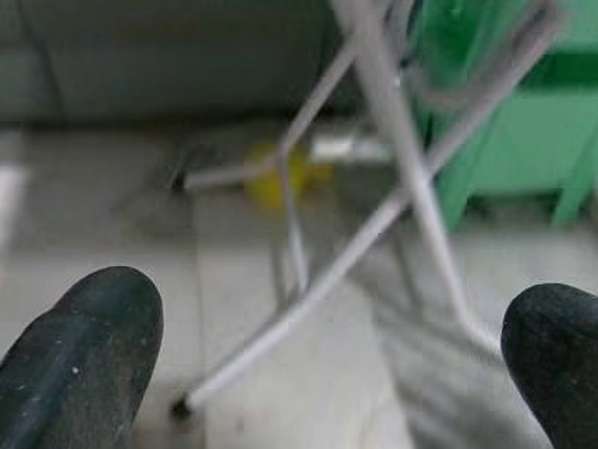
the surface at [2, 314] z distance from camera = 92 cm
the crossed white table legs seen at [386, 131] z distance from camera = 58 cm
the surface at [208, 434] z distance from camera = 81 cm
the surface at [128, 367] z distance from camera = 8 cm
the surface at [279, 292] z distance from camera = 98 cm
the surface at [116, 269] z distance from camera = 9 cm
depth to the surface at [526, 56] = 57 cm
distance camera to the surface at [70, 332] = 7 cm
